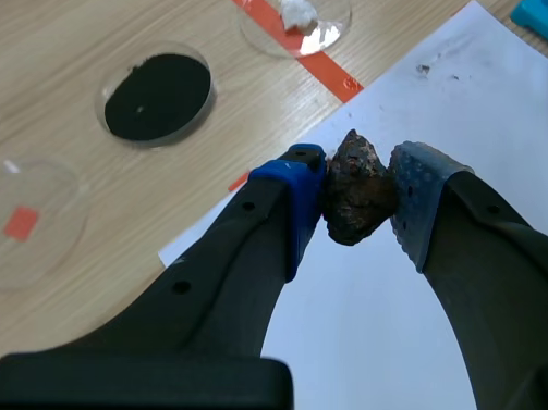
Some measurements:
What's the range from the camera to the white paper?
Options: 54.6 cm | 29.8 cm
=> 29.8 cm
width of the dark brown mineral?
Options: 3.6 cm | 2.5 cm
=> 2.5 cm
Find the distance between the dark brown mineral and the camera.
Options: 23.5 cm | 13.9 cm | 39.8 cm | 8.2 cm
=> 13.9 cm
